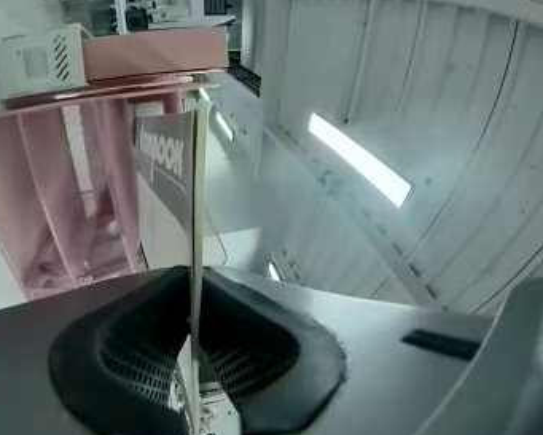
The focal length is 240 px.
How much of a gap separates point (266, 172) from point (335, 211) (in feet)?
6.181

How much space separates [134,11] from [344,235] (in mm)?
3385

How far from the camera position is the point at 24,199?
0.222 meters

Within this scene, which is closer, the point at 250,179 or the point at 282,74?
the point at 282,74

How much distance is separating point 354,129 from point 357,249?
128.8 cm

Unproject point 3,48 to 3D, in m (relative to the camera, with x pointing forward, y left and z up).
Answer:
(0.118, 0.310, 0.188)

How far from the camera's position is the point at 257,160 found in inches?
165.85

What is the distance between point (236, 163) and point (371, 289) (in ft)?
10.548

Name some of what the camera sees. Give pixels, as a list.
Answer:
- notebook [196, 204]
- organizer [59, 195]

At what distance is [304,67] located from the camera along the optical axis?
2.714m

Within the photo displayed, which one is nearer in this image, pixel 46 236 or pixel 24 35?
pixel 24 35

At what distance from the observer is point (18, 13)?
0.626 m

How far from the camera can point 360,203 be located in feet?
8.701

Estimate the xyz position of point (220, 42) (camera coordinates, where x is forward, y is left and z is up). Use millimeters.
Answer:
(261, 55, 232)

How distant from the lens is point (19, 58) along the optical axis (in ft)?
0.448

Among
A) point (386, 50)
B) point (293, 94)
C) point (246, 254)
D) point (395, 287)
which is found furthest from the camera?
point (246, 254)

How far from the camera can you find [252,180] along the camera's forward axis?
4519 mm

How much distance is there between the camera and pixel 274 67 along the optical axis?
3007mm
